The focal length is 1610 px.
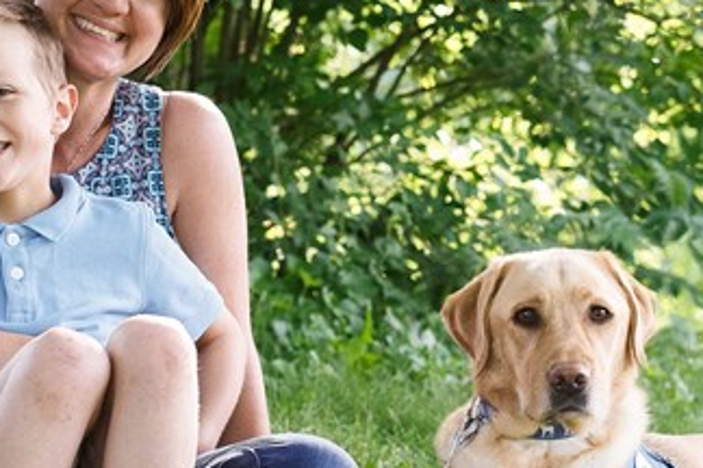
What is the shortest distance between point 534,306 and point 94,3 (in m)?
1.23

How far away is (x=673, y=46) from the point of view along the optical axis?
25.4ft

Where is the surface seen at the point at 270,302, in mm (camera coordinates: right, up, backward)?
(-344, -291, -6833)

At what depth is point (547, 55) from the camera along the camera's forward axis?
7.57m

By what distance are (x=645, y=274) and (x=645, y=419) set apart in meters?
4.16

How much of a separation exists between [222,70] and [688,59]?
7.36 feet

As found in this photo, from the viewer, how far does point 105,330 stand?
3334 mm

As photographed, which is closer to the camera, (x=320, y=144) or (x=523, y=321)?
(x=523, y=321)

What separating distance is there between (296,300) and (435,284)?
70cm

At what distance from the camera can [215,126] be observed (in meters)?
3.98

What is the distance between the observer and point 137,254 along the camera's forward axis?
3463mm

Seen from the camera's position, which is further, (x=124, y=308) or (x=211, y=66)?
(x=211, y=66)

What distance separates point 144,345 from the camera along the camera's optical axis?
3.05 m

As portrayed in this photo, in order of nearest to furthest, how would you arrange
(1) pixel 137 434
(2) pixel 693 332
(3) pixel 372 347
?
(1) pixel 137 434, (3) pixel 372 347, (2) pixel 693 332

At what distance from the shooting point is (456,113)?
818 centimetres

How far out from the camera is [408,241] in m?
7.59

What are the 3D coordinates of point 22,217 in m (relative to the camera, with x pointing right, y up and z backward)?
(-0.70, 0.03, -3.45)

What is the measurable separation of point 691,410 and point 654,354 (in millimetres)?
1412

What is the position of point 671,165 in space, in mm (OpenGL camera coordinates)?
(1556, 333, -7757)

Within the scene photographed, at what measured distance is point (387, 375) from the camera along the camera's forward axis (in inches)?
257

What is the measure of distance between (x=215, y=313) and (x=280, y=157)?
3669mm

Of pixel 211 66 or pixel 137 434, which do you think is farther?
pixel 211 66

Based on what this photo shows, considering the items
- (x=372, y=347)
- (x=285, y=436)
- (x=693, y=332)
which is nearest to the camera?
(x=285, y=436)
